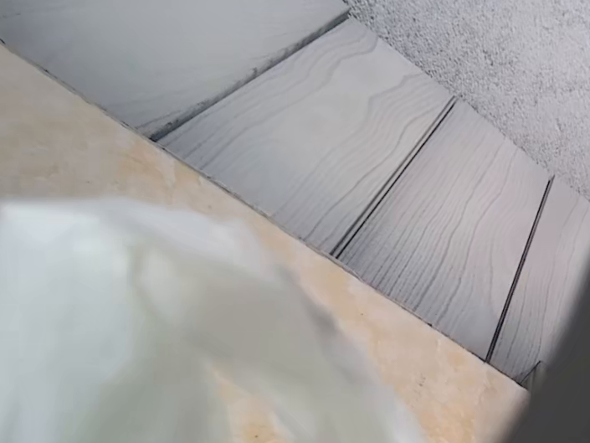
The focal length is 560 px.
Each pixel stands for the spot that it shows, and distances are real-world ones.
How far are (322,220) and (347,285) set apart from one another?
99 mm

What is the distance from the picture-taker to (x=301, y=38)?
65.1 cm

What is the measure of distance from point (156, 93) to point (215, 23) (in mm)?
101

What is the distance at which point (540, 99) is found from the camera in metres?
0.57

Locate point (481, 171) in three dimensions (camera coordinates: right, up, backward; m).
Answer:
(0.205, 0.056, -0.624)

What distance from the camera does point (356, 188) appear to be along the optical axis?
684 mm

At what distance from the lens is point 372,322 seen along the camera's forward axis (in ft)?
2.00

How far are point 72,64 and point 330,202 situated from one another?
0.935ft

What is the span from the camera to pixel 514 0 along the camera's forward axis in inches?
21.74

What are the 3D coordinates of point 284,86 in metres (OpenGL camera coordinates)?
(0.000, 0.128, -0.674)

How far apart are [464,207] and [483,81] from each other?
0.424ft

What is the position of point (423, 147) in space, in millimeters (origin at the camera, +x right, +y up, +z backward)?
(143, 77, -641)

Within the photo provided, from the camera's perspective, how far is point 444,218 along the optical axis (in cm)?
65.9

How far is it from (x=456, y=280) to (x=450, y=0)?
0.935ft

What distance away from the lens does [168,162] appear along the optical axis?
67.2cm

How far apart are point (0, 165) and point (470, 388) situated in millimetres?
458

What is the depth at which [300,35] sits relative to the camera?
2.136 feet

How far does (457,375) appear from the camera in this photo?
60.1cm
